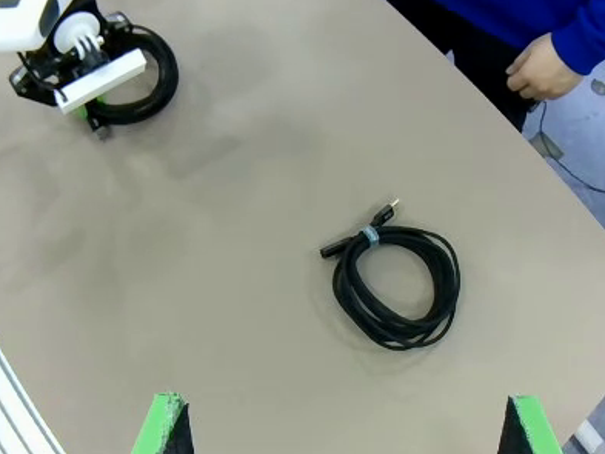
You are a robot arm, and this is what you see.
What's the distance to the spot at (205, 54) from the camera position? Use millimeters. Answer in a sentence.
The distance from the camera to the spot at (205, 54) is 624 mm.
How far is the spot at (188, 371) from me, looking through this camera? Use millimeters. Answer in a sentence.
From where the picture was taken, the spot at (188, 371) is about 489 mm away.
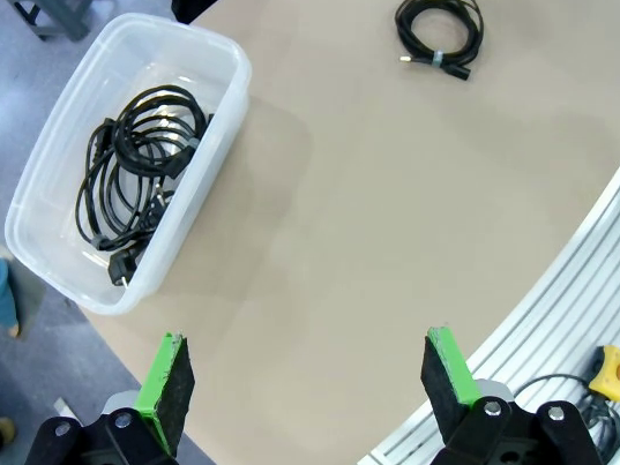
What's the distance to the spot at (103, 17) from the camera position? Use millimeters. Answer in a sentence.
The distance from the camera to the spot at (103, 17) is 1593 mm.
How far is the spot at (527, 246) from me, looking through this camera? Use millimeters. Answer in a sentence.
From where the picture was taken, the spot at (527, 246) is about 490 mm away.
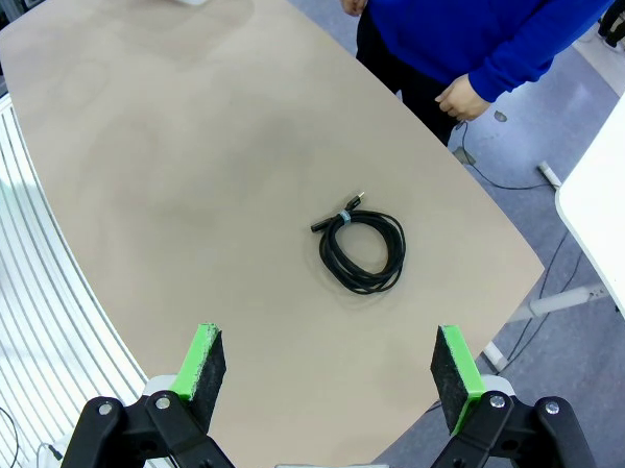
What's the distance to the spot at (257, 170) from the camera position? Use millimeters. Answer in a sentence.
The distance from the camera to the spot at (257, 170) is 566 mm.
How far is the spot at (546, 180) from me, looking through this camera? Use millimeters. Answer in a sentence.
From where the picture was taken, the spot at (546, 180) is about 1796 mm away.
